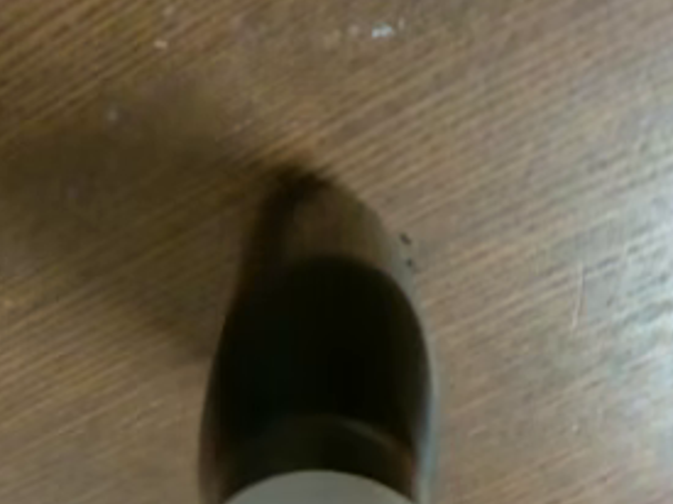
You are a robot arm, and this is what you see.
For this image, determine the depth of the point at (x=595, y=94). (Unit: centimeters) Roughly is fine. 17 cm.
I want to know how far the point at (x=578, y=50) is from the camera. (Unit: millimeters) 164 mm.
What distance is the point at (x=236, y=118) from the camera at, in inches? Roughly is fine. 6 in.
